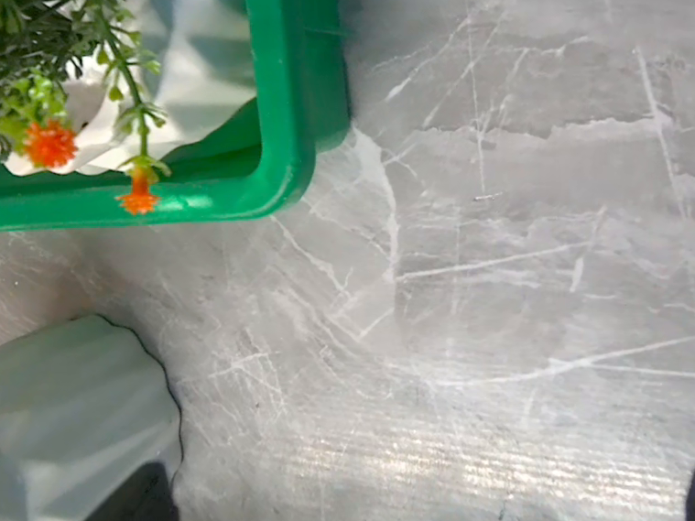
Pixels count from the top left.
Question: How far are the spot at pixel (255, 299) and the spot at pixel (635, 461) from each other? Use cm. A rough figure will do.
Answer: I'd say 15 cm.

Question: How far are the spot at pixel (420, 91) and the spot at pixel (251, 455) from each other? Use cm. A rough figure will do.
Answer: I'd say 16 cm.

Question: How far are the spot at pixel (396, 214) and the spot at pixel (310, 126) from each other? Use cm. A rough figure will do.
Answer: I'd say 7 cm.

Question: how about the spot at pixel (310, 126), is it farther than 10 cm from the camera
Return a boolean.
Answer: True

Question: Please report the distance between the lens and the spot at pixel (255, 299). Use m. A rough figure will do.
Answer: Close to 0.26 m.

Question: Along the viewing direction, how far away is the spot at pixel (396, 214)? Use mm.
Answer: Estimated at 227 mm.

